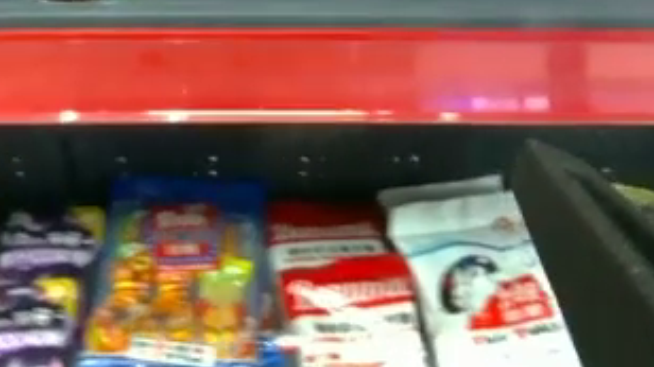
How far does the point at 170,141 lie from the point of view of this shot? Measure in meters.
Approximately 0.719 meters

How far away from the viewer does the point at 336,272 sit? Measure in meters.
Approximately 0.671 meters

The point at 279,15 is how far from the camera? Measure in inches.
Approximately 11.7 inches

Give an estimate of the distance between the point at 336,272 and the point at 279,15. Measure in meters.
Approximately 0.405 meters

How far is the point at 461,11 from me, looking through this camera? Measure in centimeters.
Approximately 31.1 centimeters

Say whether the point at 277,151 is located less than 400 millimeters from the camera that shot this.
Nope

